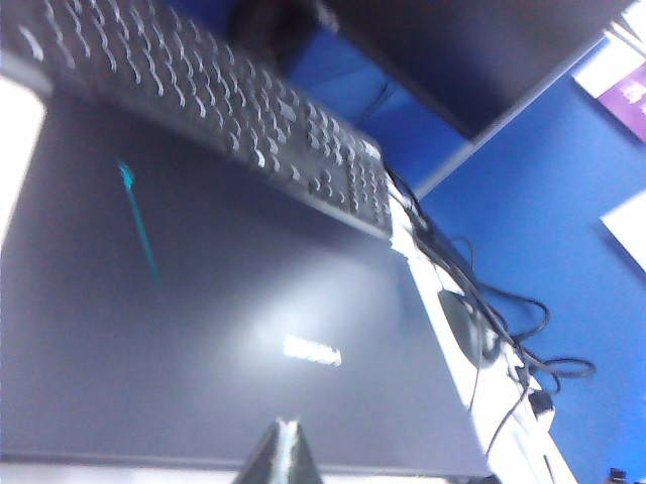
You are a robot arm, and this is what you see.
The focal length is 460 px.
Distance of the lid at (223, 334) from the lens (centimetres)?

27.7 cm, roughly.

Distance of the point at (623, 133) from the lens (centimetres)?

71.5 cm, roughly.

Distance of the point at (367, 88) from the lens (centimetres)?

70.4 cm, roughly.

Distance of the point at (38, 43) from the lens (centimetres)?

30.5 cm, roughly.

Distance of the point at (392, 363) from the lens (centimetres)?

38.7 cm, roughly.

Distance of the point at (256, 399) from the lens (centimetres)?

26.6 cm, roughly.

